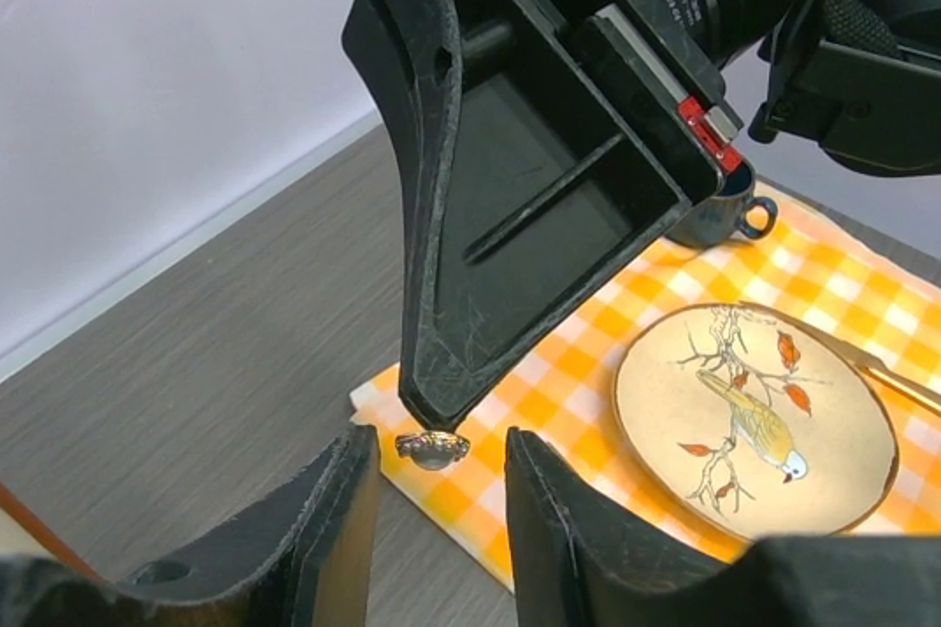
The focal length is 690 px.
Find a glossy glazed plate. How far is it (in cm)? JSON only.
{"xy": [752, 422], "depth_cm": 50.3}
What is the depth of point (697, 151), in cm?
15.7
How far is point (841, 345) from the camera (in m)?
0.552
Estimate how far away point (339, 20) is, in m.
0.633
